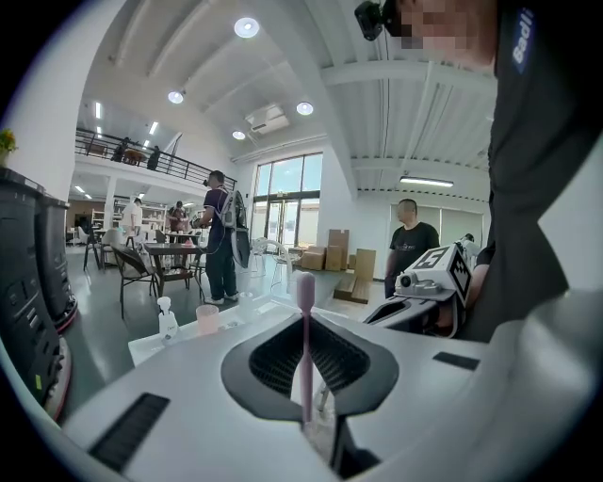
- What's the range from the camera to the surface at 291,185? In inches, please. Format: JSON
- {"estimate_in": 223.3}
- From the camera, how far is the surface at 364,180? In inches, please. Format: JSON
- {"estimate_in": 139.5}
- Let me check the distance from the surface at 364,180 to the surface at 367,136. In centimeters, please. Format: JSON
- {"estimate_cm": 180.0}
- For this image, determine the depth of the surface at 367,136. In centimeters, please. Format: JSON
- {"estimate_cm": 185.5}
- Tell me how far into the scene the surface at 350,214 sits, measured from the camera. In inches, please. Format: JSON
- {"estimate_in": 176.0}
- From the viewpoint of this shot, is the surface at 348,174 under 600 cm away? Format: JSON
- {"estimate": true}
